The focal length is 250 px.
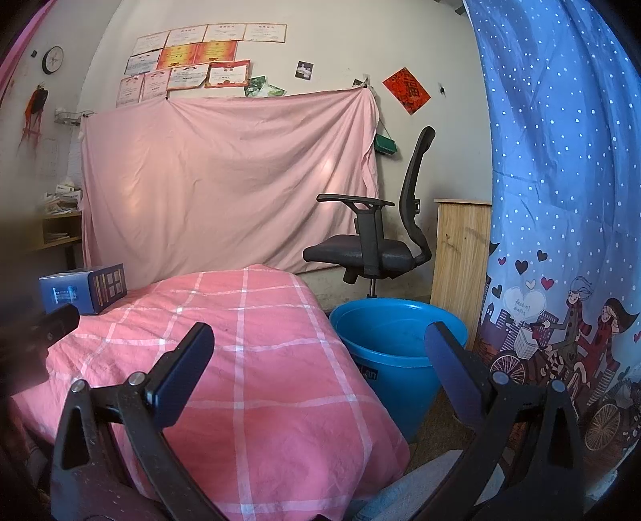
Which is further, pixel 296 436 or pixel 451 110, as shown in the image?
pixel 451 110

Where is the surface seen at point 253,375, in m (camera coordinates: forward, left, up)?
(0.226, 0.064, -0.123)

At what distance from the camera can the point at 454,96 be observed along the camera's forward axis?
59.76 inches

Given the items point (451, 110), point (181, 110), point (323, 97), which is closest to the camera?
point (181, 110)

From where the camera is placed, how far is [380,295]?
161.6 centimetres

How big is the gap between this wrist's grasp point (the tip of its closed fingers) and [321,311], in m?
0.26

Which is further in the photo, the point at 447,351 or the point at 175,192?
the point at 175,192

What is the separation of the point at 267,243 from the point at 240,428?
1225 mm

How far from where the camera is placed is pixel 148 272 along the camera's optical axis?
3.907 ft

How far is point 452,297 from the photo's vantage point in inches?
30.97

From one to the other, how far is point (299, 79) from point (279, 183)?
704mm

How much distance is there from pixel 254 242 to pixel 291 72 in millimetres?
1097

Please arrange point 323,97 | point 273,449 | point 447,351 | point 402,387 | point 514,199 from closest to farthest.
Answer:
point 447,351 < point 273,449 < point 402,387 < point 514,199 < point 323,97

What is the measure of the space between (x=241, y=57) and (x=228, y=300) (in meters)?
1.55

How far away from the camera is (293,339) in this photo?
294mm

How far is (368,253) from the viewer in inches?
31.89

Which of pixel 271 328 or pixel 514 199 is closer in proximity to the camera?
pixel 271 328

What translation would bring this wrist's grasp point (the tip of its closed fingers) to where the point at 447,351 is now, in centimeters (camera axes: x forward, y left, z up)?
(-4.9, -5.0, -0.1)

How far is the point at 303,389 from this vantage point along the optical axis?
0.685 feet

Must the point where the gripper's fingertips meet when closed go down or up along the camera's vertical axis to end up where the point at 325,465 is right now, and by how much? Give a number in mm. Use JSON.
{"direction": "down", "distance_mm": 115}

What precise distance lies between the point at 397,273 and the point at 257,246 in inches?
30.85

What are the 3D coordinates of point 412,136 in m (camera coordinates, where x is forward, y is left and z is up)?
(1.484, -0.670, 0.831)

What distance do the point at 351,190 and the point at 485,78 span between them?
107.6 centimetres

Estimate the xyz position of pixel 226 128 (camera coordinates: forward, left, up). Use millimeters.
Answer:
(1194, 508, 720)

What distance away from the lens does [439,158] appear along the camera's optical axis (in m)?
1.56

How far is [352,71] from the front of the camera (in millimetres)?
1314

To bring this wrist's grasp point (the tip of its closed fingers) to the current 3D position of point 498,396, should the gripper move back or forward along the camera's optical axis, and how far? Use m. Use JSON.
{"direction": "back", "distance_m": 0.079}
